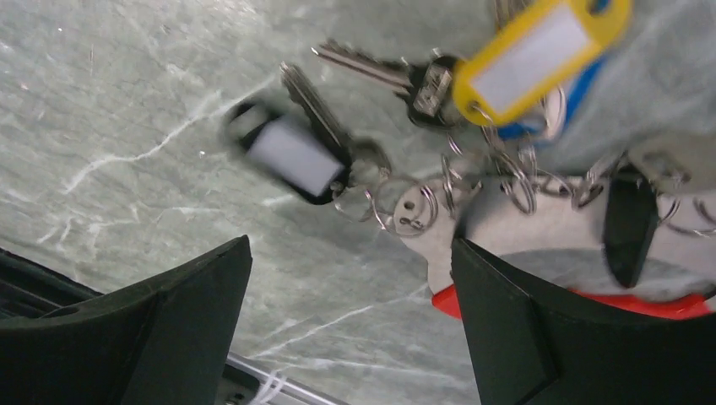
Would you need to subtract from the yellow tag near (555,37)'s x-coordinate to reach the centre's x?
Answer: yes
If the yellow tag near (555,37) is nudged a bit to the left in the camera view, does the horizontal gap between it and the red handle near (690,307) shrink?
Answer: no
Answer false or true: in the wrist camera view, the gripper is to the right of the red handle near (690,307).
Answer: false
